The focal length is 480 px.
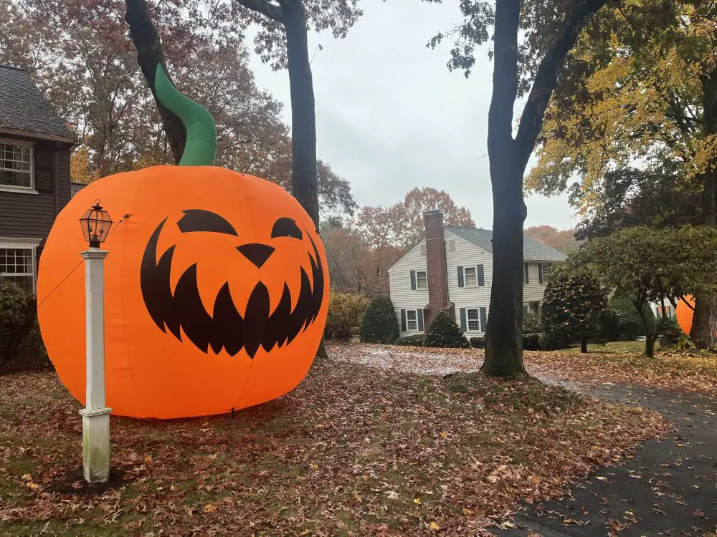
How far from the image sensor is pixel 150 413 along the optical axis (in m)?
5.73

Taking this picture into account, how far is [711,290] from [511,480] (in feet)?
37.9

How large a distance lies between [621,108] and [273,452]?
57.5ft

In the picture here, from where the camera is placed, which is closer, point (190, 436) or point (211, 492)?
point (211, 492)

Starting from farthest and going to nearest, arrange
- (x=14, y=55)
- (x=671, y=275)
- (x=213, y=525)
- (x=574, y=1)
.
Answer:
(x=14, y=55) → (x=671, y=275) → (x=574, y=1) → (x=213, y=525)

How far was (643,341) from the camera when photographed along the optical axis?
81.1ft

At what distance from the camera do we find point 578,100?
36.7ft

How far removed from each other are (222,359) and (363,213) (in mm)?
41009

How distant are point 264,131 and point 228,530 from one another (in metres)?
26.3

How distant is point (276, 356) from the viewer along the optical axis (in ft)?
19.5

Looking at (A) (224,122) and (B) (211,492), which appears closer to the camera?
(B) (211,492)

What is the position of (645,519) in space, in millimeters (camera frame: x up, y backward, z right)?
(-2314, -4438, 2644)

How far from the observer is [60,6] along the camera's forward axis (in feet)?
44.5

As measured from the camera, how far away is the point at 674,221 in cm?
2172

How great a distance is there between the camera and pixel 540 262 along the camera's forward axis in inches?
1342

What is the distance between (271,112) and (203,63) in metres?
4.47

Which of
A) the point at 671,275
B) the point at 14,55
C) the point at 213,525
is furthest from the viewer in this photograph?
the point at 14,55

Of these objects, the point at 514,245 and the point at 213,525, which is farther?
the point at 514,245

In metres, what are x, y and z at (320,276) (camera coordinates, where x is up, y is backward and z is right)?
(-0.10, -6.72, -0.52)

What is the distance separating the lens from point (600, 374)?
1238cm

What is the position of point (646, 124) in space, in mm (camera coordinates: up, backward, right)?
(5744, -19156, 11444)

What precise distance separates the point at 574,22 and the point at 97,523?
10.8m

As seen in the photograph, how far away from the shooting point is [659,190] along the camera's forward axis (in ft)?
71.9
